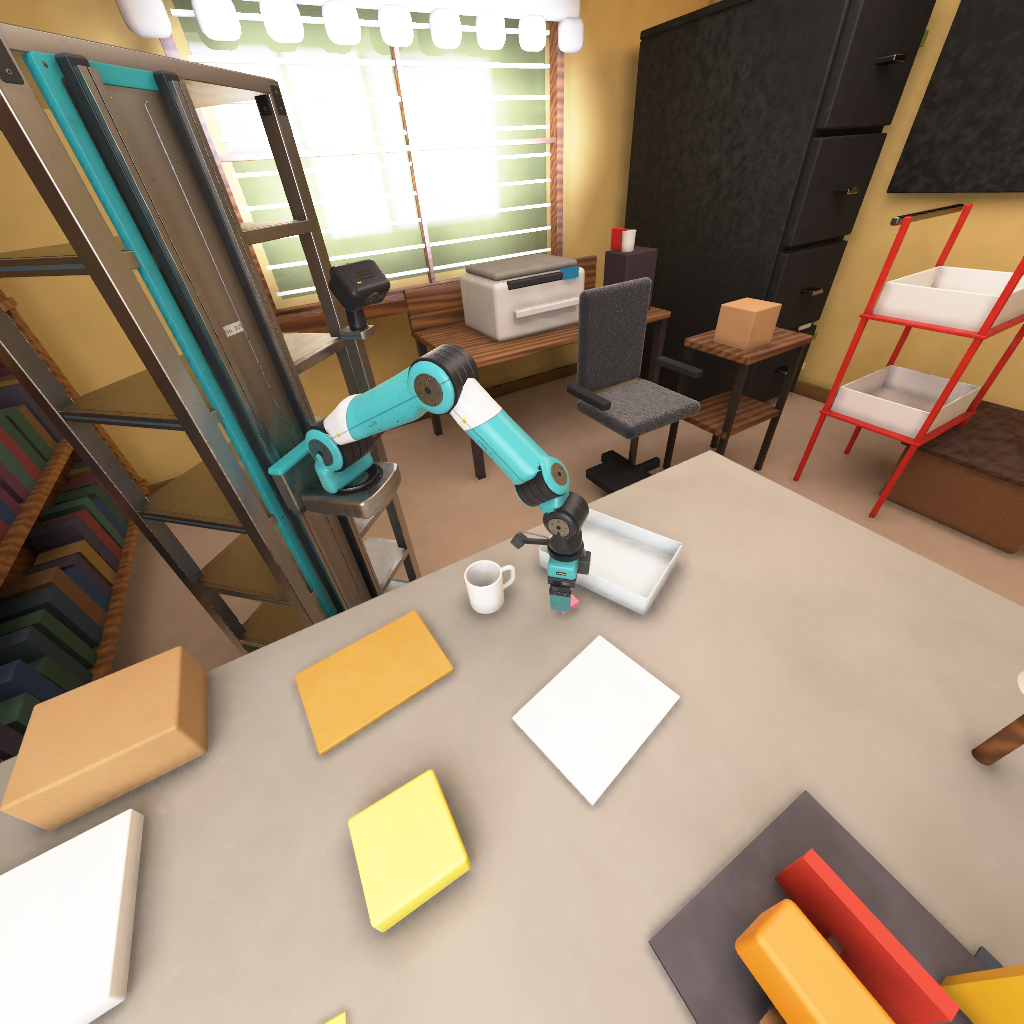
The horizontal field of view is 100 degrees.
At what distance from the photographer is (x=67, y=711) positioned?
2.300ft

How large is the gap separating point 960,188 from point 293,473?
3.464m

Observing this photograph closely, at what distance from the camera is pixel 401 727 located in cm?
74.5

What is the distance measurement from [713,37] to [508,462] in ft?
10.514

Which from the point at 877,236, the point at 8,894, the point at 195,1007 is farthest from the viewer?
the point at 877,236

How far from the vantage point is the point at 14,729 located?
108.3 centimetres

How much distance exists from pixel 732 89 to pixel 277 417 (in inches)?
121.11

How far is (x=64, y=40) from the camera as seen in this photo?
21.52 inches

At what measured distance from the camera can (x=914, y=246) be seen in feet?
8.125

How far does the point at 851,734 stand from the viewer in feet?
2.260

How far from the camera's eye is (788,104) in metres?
2.151

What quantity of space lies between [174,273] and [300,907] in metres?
0.956

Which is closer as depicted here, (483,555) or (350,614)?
(350,614)

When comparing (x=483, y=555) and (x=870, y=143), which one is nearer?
(x=483, y=555)

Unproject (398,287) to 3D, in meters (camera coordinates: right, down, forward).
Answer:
(-0.765, -1.512, 2.854)

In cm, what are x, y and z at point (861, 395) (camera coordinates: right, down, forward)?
(166.8, -55.6, 202.2)

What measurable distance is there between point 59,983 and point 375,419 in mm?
826

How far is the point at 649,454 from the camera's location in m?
2.752

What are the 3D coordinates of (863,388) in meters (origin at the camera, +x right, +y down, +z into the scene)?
(1.837, -0.645, 2.214)

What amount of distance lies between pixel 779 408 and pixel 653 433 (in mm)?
813

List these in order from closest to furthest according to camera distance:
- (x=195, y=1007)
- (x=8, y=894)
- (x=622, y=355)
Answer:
(x=195, y=1007), (x=8, y=894), (x=622, y=355)

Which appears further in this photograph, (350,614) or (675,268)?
(675,268)

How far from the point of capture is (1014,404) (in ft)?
7.740
